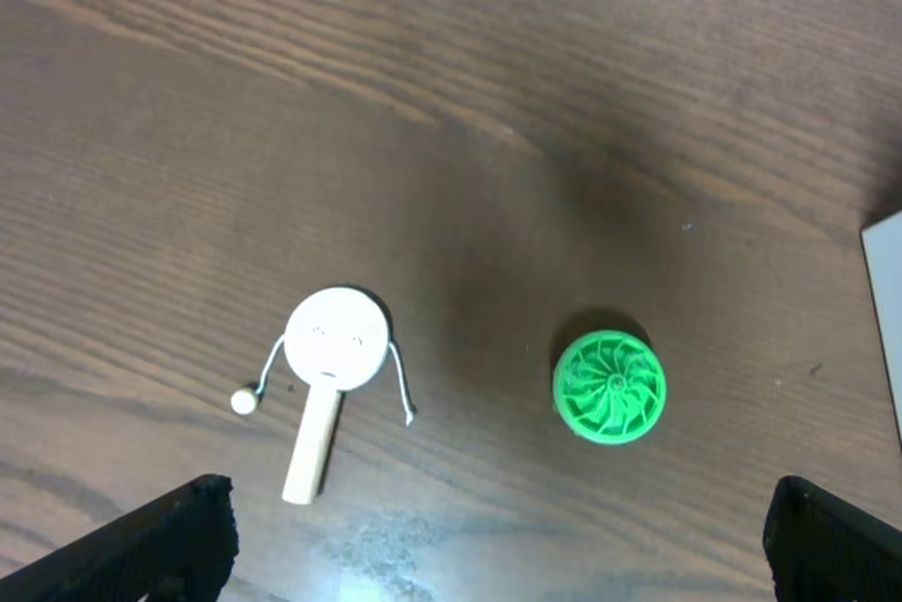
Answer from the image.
Which side of the fingers is the green ribbed disc seen at (x=609, y=374) on, and how far over, in centimetres? Roughly is fine.
5 cm to the right.
How far ahead of the fingertips is the green ribbed disc seen at (x=609, y=374), measured along the gripper's pointing direction, in centimetres? Roughly is fine.
About 14 cm.
How far past the fingertips, in the pointing direction, is the white rattle seen at (x=338, y=342), in centimetres? Roughly is fine.
About 17 cm.
